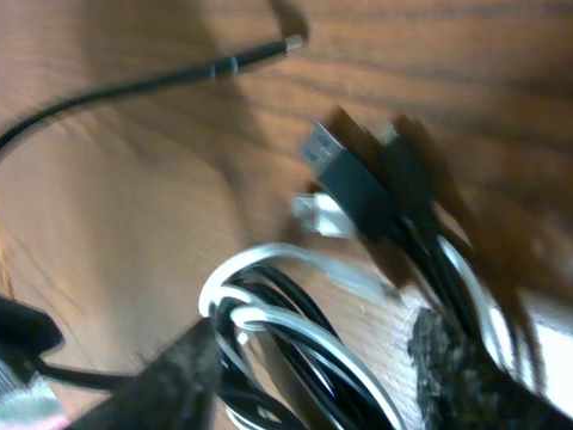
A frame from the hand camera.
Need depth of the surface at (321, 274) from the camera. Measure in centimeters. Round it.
15 centimeters.
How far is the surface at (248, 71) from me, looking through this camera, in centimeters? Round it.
15 centimeters.
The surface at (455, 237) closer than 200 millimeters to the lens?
Yep.
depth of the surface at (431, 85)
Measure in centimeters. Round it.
10 centimeters.
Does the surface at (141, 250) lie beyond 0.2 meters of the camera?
Yep.
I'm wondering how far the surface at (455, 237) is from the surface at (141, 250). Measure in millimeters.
217 millimeters.
